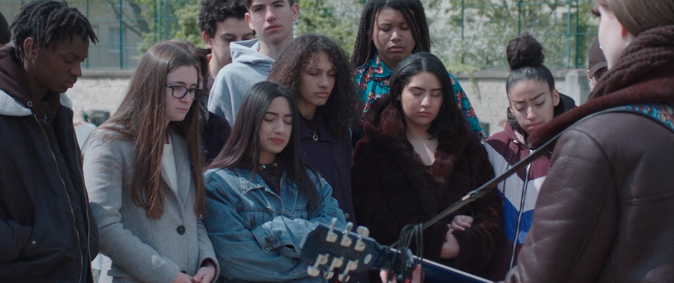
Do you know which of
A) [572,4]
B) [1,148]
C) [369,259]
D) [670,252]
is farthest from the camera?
[572,4]

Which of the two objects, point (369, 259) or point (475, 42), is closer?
point (369, 259)

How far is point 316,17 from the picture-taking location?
18.7m

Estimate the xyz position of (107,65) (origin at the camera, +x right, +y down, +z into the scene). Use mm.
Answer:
(-6109, -2016, 24188)

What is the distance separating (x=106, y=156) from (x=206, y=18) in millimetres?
2435

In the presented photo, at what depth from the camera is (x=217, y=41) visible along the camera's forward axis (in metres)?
5.95

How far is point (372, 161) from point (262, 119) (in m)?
0.67

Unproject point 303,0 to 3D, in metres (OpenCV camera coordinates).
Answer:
(-0.71, -2.96, 18.91)

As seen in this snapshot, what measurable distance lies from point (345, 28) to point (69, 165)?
1520cm

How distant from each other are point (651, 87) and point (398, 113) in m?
2.40

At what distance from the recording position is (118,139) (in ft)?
12.2

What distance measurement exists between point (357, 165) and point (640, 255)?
2.42 meters

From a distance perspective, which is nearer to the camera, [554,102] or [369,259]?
[369,259]

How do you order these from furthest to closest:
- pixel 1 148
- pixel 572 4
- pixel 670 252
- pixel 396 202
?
pixel 572 4 > pixel 396 202 > pixel 1 148 > pixel 670 252

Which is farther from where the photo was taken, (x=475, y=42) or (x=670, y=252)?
(x=475, y=42)

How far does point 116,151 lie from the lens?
12.1ft

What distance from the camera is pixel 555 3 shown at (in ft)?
53.3

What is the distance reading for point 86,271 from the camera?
11.7 ft

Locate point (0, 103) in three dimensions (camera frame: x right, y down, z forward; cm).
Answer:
(-125, -14, 339)

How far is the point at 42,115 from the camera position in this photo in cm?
353

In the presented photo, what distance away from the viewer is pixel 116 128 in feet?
12.3

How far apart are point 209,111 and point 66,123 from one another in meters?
0.92

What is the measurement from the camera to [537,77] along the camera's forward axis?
4.65 metres
